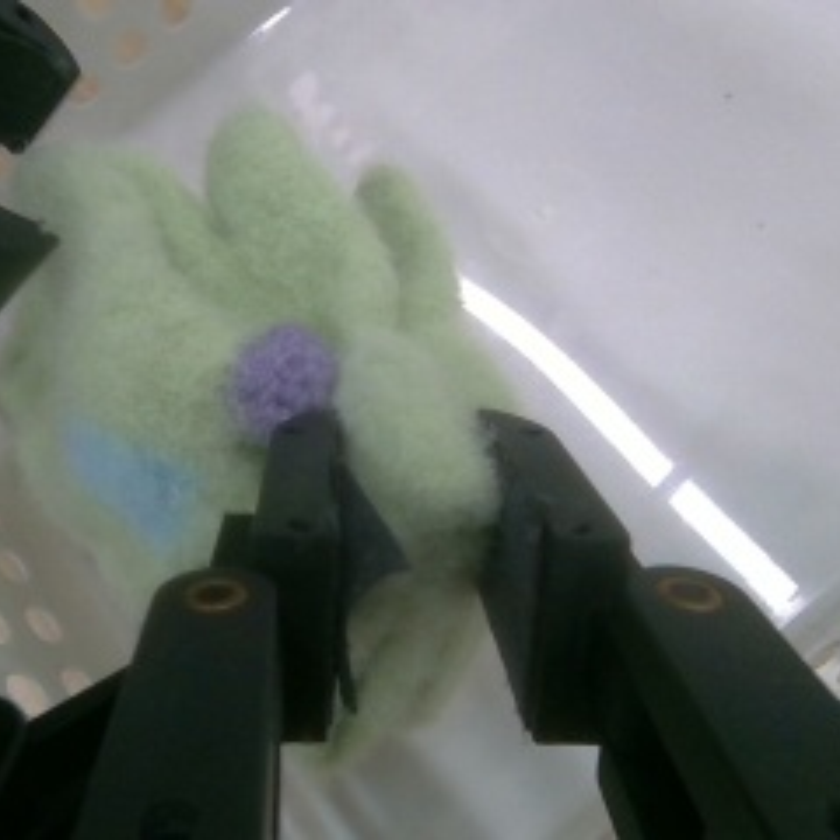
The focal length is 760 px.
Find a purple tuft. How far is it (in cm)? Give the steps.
Location: (285, 372)
Opposite edges: (233, 402), (331, 348)
Span in the image = √((331 - 233)² + (402 - 348)²) = 112 px
True span ≈ 1.4 cm
Distance from the camera = focal length · true span / span in the image = 760 · 1.4 / 112 = 9.5 cm
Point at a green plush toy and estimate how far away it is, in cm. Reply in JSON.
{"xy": [173, 330], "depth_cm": 9.6}
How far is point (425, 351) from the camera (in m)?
0.099
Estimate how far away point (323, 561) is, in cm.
7.0
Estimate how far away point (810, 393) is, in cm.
14.9
